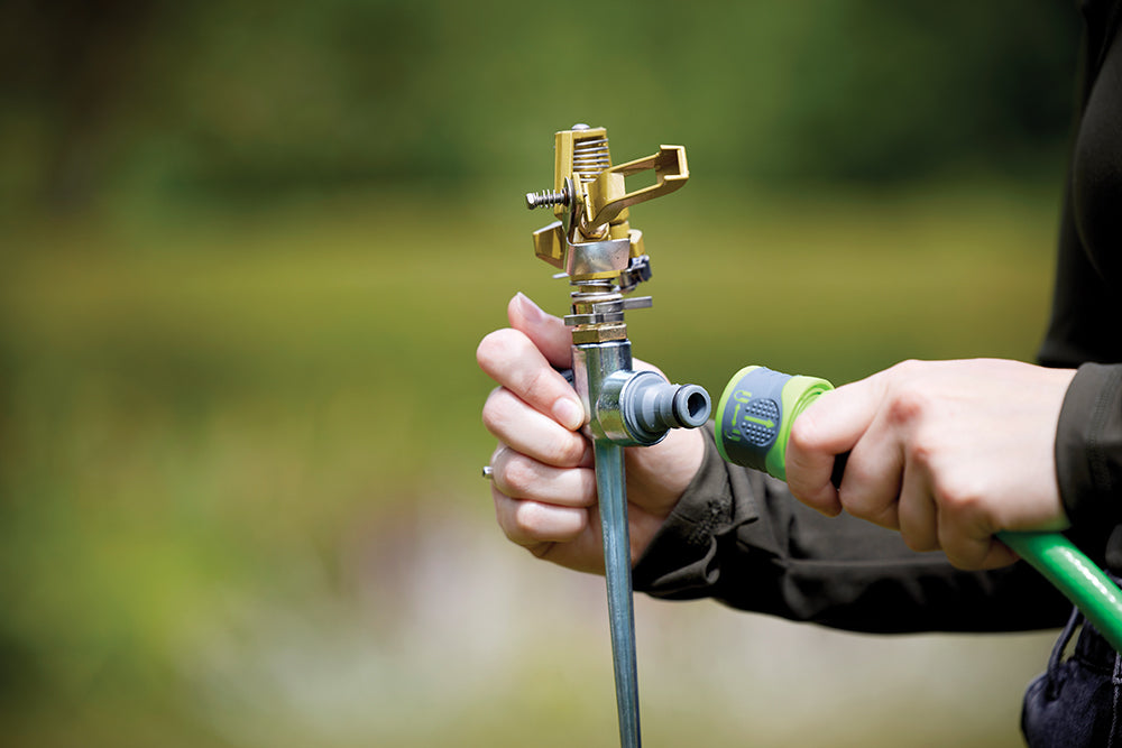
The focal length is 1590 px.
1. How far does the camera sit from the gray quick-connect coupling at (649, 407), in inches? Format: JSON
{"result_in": 35.7}
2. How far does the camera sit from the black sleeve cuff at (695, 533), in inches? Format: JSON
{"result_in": 43.0}
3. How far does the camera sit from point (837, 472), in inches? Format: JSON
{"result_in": 34.5}
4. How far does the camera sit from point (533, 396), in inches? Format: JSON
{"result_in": 39.2}
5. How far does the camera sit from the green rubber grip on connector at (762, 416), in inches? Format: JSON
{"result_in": 34.7}
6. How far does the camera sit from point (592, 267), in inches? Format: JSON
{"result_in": 36.6}
